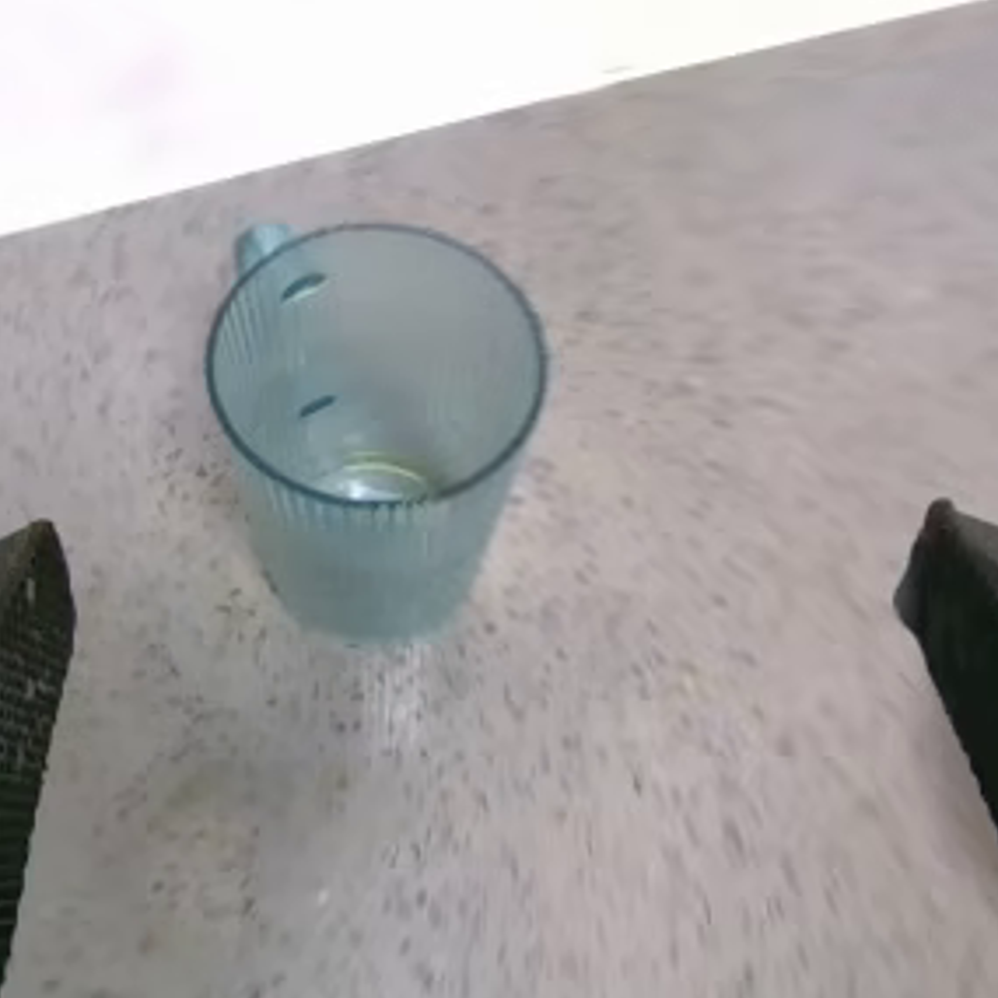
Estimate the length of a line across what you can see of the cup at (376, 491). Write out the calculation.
Physical span ≈ 12.5 cm
Endpoints: (376, 225), (376, 639)
Span in the image = 639 - 225 = 414 px
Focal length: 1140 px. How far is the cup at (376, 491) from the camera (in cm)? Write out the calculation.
Distance from the camera = focal length × physical span / span in the image = 1140 × 12.5 / 414 = 34.4 cm
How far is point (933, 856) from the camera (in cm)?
34.5
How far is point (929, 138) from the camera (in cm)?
46.0
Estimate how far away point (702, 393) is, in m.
0.410
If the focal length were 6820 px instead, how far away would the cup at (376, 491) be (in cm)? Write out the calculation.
Distance from the camera = focal length × physical span / span in the image = 6820 × 12.5 / 414 = 205.9 cm
